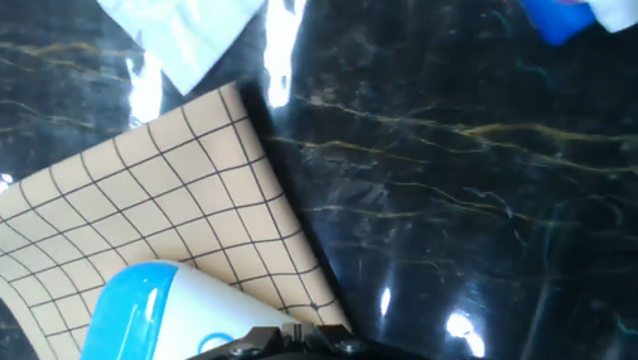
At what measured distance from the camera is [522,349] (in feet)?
1.07

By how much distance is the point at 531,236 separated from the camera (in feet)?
1.00

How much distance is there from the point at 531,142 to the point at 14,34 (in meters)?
0.30

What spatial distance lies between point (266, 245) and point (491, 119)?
143mm

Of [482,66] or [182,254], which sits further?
[182,254]

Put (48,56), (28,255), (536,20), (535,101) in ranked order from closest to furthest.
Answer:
1. (536,20)
2. (535,101)
3. (48,56)
4. (28,255)

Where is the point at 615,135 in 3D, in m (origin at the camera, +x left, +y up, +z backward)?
(-0.144, 0.022, -0.281)

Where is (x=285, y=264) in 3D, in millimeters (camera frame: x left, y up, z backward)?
(20, -49, -333)

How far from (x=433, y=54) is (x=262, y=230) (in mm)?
135

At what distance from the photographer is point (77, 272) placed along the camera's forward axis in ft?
1.24

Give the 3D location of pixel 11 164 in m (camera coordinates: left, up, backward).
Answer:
(0.202, 0.010, -0.373)

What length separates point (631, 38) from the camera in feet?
0.88

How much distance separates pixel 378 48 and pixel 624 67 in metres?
0.12

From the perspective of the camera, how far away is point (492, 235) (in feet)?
1.02

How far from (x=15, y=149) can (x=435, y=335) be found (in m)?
0.29

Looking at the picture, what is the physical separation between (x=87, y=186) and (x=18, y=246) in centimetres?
7.9

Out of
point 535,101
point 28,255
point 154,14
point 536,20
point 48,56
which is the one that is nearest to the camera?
point 536,20

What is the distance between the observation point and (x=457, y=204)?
0.31 meters

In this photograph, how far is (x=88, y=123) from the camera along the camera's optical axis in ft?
1.15

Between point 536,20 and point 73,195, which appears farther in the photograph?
point 73,195

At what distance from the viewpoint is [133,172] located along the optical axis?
325 millimetres

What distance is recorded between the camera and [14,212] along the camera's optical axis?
1.132 feet

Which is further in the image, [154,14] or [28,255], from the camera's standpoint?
[28,255]
